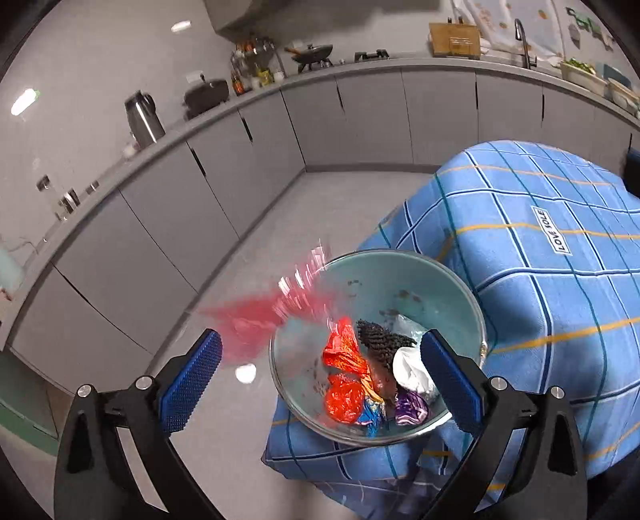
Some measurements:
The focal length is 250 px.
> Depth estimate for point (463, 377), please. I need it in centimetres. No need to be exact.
7 cm
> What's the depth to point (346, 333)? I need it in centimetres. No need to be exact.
34 cm
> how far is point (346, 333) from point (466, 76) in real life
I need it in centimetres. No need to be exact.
142 cm
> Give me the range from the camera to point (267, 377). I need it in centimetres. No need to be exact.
83 cm
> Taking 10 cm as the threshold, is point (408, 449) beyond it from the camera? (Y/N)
Y
